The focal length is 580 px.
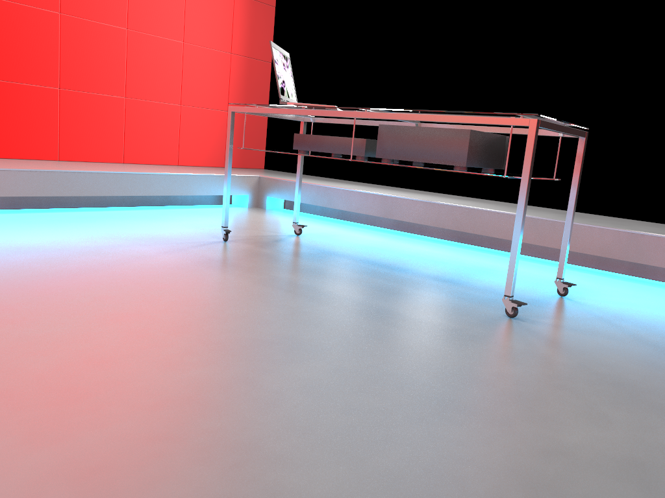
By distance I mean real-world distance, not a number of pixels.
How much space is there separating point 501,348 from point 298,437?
2.69 feet

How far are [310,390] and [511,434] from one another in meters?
0.42

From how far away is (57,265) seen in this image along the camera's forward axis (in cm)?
214

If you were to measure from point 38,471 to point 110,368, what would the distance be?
0.41 metres

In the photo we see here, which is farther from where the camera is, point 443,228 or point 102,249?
point 443,228

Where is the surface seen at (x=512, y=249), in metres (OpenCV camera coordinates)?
(0.61, 0.00, 1.96)

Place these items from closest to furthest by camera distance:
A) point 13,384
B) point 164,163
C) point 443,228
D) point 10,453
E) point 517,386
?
point 10,453, point 13,384, point 517,386, point 443,228, point 164,163

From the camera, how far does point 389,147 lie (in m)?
2.43

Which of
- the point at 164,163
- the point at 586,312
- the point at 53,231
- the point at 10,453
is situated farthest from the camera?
the point at 164,163

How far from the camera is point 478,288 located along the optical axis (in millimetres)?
2394

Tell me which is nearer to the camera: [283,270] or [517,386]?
[517,386]

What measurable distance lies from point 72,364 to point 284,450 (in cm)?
57

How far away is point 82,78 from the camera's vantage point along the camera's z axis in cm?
411

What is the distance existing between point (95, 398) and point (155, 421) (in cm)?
16

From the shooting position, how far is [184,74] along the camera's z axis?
4.74m

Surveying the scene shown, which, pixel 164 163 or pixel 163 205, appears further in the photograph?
pixel 164 163

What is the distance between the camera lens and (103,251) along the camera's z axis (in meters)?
2.45

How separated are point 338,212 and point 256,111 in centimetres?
166

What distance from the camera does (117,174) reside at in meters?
3.59

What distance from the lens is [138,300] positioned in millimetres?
1793

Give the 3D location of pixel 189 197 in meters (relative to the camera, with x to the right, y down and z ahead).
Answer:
(-1.06, -0.38, 4.28)

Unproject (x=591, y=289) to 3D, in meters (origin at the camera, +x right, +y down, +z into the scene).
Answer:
(1.16, 0.18, 2.59)

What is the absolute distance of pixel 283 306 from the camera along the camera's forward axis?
1.88 m
